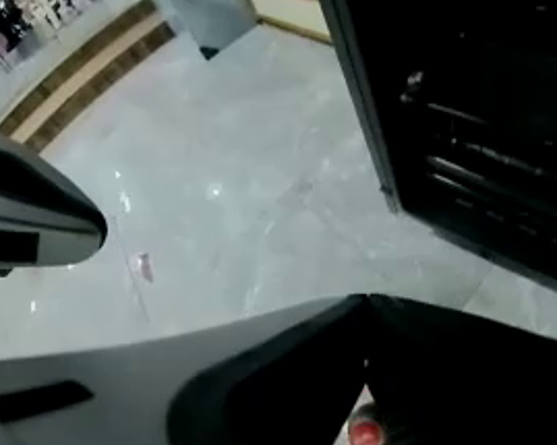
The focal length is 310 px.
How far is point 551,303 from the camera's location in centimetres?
35.9

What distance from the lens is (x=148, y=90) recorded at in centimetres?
125.8

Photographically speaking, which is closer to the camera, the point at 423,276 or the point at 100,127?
the point at 423,276

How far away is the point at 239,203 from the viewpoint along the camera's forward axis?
0.721 metres

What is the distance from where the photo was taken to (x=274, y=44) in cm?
101.7

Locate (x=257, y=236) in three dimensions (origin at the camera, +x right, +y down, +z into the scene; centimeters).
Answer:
(-4.2, 2.9, 65.8)

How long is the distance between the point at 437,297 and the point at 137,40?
1.716 meters

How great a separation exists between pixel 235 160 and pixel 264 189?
144 mm

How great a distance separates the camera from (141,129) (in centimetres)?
109.5

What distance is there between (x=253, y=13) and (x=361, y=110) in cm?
109.4

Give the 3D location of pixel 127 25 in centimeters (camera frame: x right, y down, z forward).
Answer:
(-95.3, -107.7, 160.6)

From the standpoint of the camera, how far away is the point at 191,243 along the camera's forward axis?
73.1 centimetres

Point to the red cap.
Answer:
[365,435]

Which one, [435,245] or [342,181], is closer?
[435,245]

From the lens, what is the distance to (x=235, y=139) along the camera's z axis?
0.837m

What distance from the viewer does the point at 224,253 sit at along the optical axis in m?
0.676

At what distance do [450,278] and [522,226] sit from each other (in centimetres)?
14.0

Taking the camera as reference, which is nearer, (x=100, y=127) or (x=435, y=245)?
(x=435, y=245)
